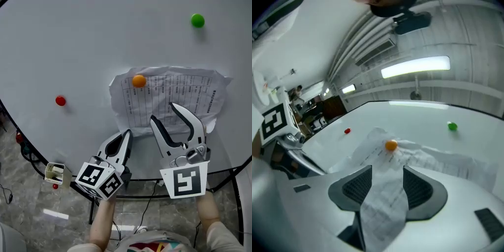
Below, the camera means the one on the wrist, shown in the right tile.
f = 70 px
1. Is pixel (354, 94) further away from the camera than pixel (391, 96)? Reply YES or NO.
YES
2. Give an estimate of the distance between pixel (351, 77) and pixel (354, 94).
0.64 m
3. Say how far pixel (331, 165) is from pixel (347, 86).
3.19 m
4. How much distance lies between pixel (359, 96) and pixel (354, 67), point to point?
1.04 m
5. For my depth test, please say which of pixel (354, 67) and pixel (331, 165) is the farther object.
pixel (354, 67)
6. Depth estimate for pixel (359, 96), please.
2.74 m
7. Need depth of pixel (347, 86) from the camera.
2.68 m
